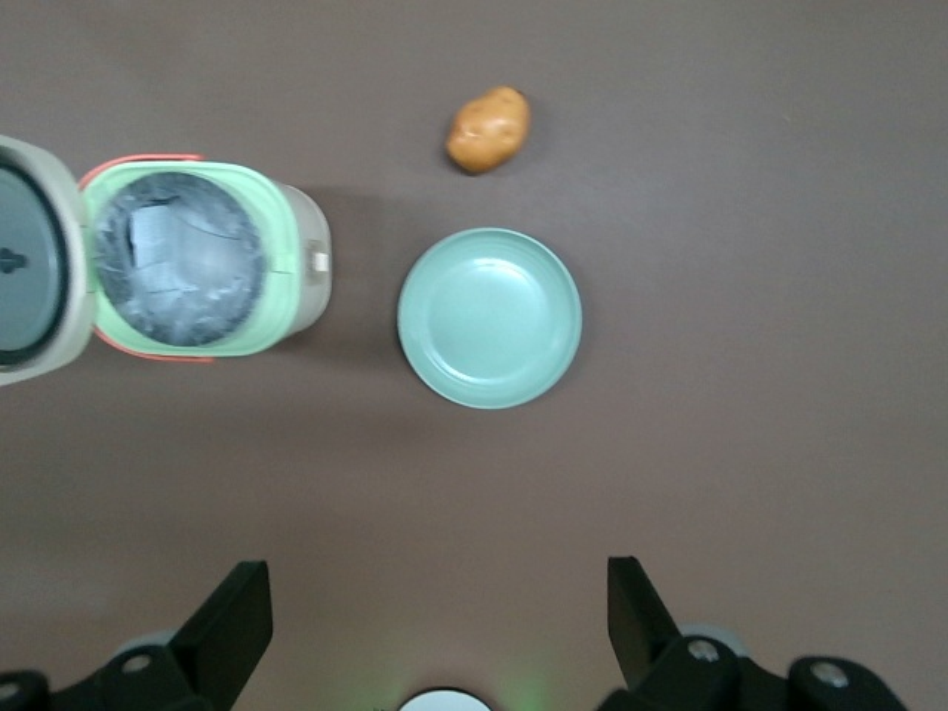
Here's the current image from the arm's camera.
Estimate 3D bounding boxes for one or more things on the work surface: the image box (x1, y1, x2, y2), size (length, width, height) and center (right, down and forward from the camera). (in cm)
1. turquoise plate: [398, 228, 582, 409], [19.5, 19.2, 2.0], [1.8, -4.0, 63.8] cm

